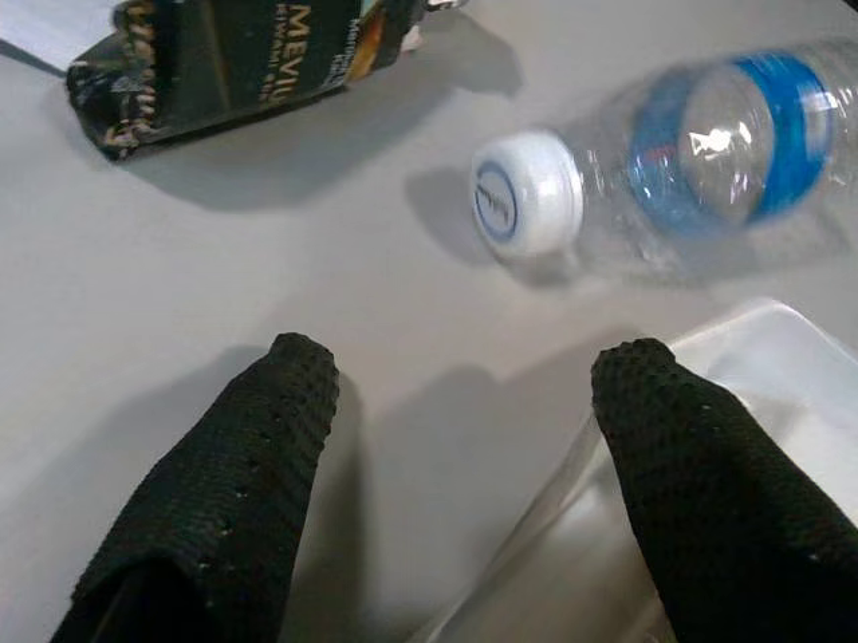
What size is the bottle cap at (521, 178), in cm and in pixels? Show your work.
Actual span ≈ 3.1 cm
Edges: (507, 135), (547, 255)
Span in pixels = √((547 - 507)² + (255 - 135)²) = 126 px
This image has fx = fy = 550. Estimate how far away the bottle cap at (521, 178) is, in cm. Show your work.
Depth = focal length × actual span / span in pixels = 550 × 3.1 / 126 = 13.5 cm
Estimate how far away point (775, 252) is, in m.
0.198
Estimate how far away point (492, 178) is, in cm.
13.8
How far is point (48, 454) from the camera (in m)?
0.088
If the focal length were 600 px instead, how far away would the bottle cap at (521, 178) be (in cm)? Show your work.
Depth = focal length × actual span / span in pixels = 600 × 3.1 / 126 = 14.8 cm
